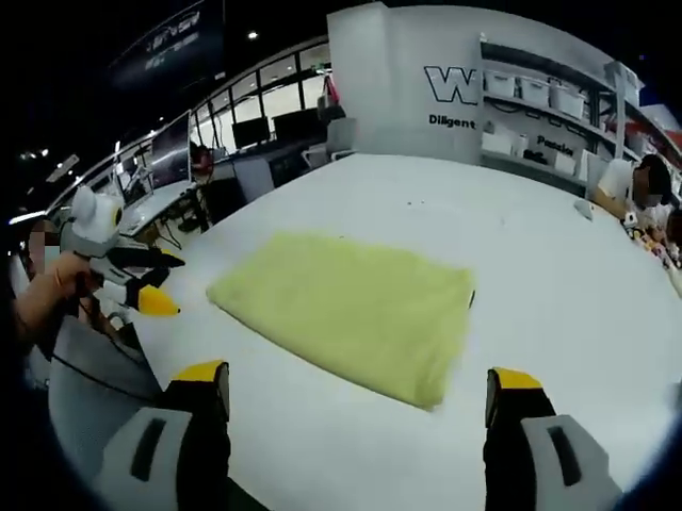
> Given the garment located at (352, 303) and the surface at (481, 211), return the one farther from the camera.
surface at (481, 211)
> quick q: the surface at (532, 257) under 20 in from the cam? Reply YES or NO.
YES.
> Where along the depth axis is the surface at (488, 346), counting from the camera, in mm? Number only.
210
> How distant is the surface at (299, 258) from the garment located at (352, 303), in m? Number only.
0.142
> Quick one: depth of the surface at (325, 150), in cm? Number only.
218.2
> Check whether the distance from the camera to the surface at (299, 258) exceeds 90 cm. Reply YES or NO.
NO.
